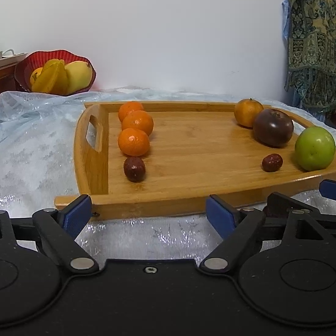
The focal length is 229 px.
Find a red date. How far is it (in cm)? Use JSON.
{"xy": [134, 168], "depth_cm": 21.9}
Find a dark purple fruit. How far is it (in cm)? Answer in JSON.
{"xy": [273, 127], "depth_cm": 29.1}
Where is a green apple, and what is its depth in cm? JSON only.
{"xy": [314, 148], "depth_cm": 22.1}
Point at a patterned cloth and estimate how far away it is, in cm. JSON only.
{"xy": [331, 35], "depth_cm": 59.2}
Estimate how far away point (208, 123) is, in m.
0.37
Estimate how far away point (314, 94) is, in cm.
63.9
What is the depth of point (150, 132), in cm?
29.6
